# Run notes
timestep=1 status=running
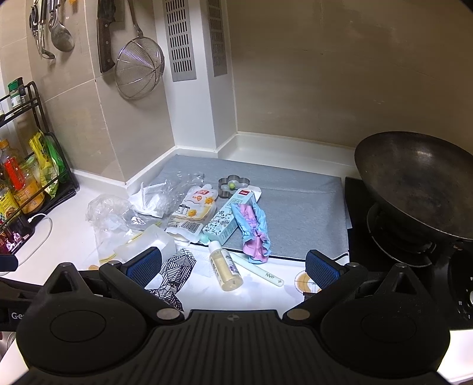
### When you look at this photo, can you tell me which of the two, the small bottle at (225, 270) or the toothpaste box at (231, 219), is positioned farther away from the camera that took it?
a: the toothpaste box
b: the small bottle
a

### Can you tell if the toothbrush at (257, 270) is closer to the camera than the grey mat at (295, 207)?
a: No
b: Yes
b

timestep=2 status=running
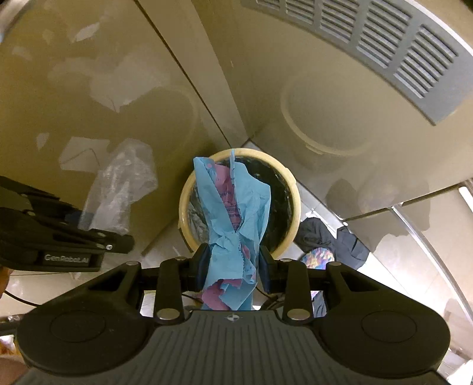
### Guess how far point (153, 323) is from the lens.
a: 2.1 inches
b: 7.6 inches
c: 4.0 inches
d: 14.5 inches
a

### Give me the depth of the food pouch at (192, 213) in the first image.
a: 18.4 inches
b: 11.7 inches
a

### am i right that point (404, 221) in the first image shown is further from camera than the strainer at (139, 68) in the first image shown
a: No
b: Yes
a

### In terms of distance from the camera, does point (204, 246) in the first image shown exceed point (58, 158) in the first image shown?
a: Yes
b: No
b

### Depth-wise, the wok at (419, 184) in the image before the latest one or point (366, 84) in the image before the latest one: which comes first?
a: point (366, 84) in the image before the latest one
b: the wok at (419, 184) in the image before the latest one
b

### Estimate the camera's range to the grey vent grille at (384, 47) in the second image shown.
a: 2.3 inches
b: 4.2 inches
b

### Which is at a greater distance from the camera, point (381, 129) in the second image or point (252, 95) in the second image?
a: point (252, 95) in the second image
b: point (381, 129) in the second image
a

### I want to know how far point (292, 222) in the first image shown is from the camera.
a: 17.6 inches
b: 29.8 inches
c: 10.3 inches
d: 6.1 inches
a

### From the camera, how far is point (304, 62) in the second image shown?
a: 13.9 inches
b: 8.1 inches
b

